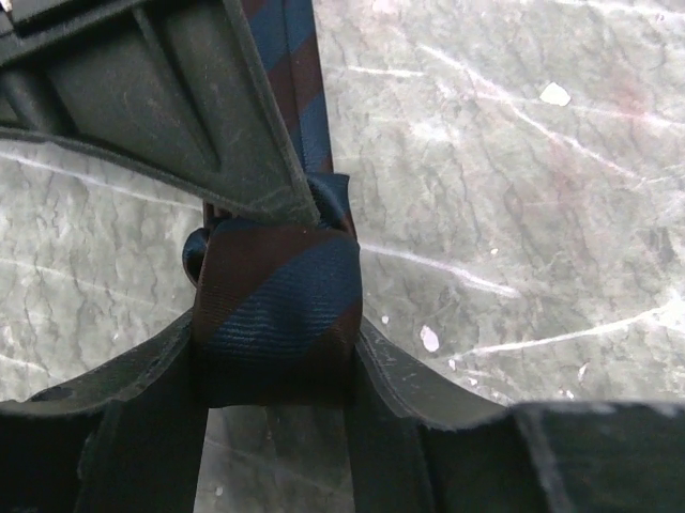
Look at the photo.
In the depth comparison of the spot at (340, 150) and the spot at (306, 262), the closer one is the spot at (306, 262).
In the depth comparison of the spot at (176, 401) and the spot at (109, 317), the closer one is the spot at (176, 401).
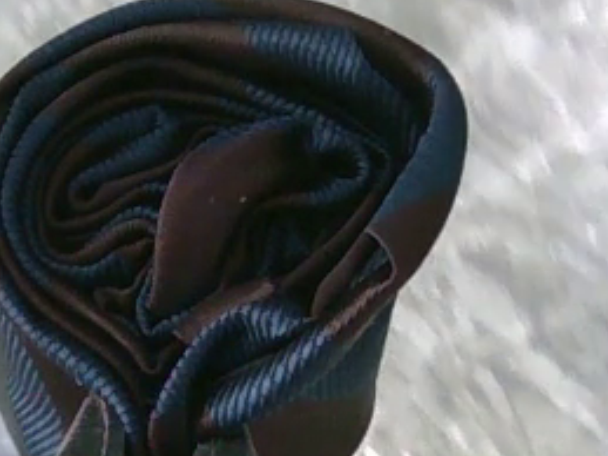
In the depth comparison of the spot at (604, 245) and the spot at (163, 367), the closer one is the spot at (163, 367).
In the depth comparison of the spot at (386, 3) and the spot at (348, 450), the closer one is the spot at (348, 450).
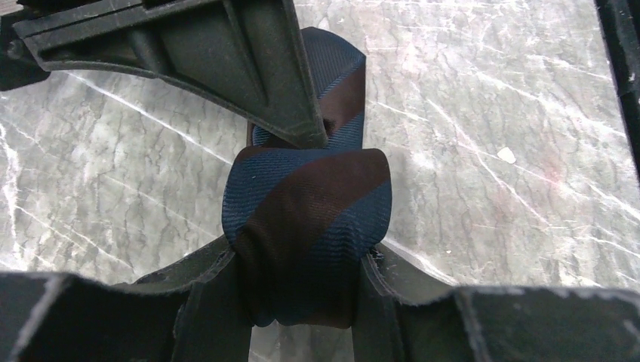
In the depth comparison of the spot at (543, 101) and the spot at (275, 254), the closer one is the spot at (275, 254).
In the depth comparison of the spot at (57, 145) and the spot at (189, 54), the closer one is the spot at (189, 54).
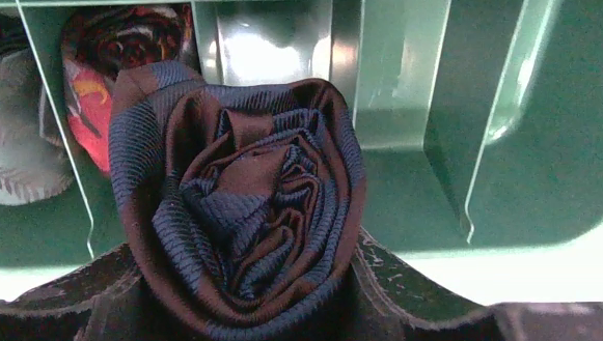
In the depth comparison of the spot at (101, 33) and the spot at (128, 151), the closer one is the spot at (128, 151).
